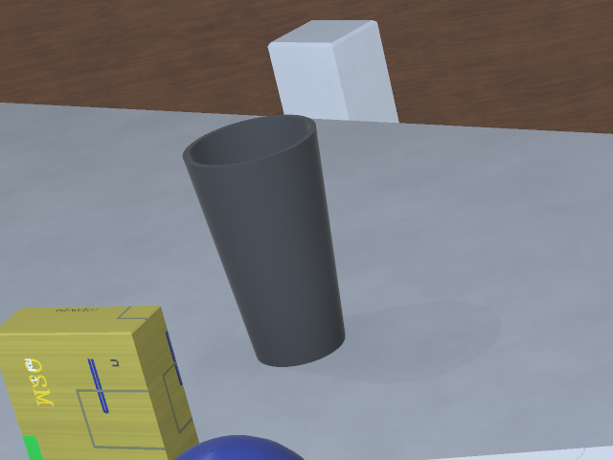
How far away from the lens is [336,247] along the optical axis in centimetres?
99.3

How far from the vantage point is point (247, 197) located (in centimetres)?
82.2

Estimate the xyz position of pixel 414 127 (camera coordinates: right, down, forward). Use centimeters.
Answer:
(7.1, -6.7, 115.3)

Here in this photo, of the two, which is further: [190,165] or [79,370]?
[190,165]

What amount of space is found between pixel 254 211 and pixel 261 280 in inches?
1.48

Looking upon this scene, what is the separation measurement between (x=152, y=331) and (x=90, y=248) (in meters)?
0.332

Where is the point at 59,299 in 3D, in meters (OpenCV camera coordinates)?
(-0.143, 0.040, 1.015)

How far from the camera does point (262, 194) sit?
32.34 inches

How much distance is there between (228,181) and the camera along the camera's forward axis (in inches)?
32.29

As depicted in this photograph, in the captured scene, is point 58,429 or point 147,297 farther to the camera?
point 147,297

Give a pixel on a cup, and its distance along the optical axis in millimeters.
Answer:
[272,233], 831 millimeters

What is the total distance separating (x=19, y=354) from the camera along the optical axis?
77.4 centimetres

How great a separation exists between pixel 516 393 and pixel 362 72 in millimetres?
1412

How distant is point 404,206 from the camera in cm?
102.8

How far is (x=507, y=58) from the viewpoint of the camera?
3637 millimetres

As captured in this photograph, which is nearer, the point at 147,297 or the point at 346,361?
the point at 346,361

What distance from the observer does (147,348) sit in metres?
0.753

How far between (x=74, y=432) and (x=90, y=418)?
0.013 meters
